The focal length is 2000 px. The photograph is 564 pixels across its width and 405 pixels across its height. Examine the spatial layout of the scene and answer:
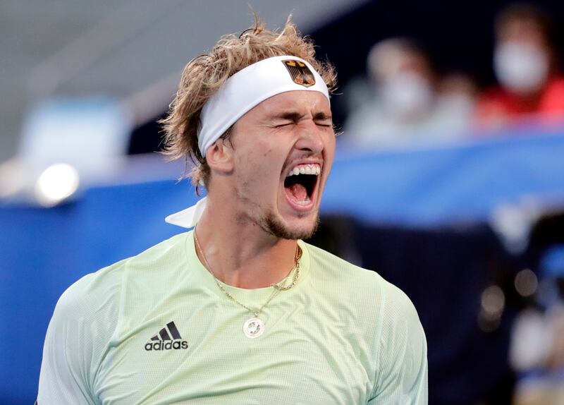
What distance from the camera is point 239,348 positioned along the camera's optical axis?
19.0 feet

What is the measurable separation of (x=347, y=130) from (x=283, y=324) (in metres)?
11.2

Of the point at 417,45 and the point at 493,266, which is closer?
the point at 493,266

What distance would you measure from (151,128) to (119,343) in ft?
34.2

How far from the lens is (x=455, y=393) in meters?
8.98

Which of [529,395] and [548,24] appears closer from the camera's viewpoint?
[529,395]

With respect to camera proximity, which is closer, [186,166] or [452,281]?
[186,166]

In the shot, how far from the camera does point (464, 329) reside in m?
8.88

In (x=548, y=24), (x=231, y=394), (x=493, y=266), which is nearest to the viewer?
(x=231, y=394)

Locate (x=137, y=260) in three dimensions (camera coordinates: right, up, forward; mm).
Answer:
(-451, -182, 6273)

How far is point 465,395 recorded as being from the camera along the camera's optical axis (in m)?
8.99

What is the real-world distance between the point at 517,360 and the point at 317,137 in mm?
3489

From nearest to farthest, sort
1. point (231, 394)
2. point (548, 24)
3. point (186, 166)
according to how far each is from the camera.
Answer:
1. point (231, 394)
2. point (186, 166)
3. point (548, 24)

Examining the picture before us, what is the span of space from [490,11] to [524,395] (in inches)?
272

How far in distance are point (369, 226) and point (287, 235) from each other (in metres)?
2.91

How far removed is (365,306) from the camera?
19.6 feet

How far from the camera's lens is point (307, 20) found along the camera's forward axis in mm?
15727

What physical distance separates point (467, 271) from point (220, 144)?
2819mm

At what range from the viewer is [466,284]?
29.0 feet

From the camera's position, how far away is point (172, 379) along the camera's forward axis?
18.9 feet

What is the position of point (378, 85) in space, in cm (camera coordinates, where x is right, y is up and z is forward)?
(79, 96, 1652)

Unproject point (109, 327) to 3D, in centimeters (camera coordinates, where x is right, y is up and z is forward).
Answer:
(-51, -37, 595)

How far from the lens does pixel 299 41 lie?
655 cm
